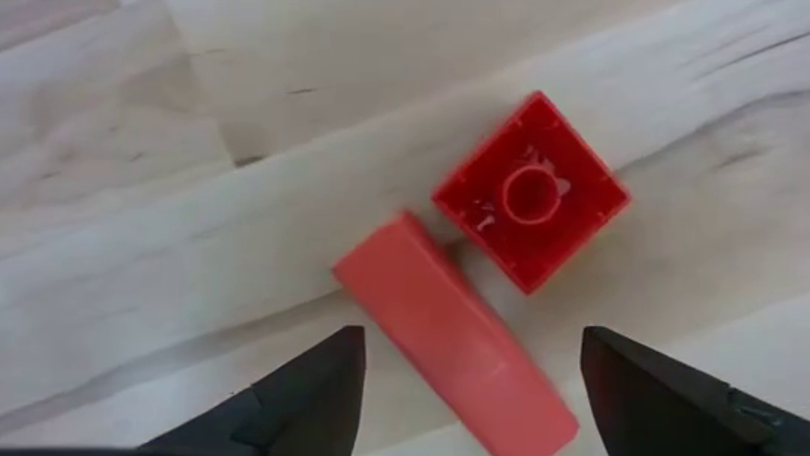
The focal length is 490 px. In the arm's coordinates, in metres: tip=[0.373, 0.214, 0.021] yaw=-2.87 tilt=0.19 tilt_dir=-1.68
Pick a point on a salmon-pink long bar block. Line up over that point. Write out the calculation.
Salmon-pink long bar block: pixel (454, 342)
Where the gripper would land: (469, 330)
Gap right in the image ≈ -0.004 m
Gap up in the image ≈ -0.003 m
Image right, in the arm's axes = (cos(yaw), sin(yaw)) = (cos(-2.87), sin(-2.87)) = (-0.963, -0.268)
Image up, in the arm's axes = (-sin(yaw), cos(yaw)) = (0.268, -0.963)
Move = gap right × image right + gap up × image up = -0.004 × (-0.963, -0.268) + (-0.003) × (0.268, -0.963) = (0.003, 0.004) m
New position = tip + move = (0.373, 0.214) + (0.003, 0.004) = (0.376, 0.218) m
Distance to move = √(0.003² + 0.004²) = 0.005 m
Already lined up (within 0.02 m)? 0.005 < 0.02, so yes
